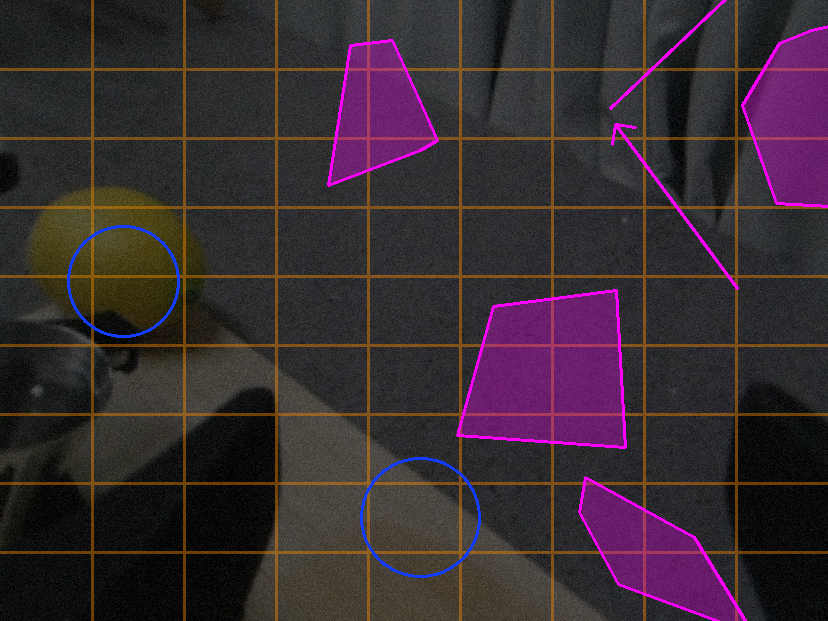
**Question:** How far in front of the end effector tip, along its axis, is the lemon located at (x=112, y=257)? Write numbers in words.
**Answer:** Two hundred twenty-two millimetres

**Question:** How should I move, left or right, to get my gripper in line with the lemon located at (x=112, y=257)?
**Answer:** Left

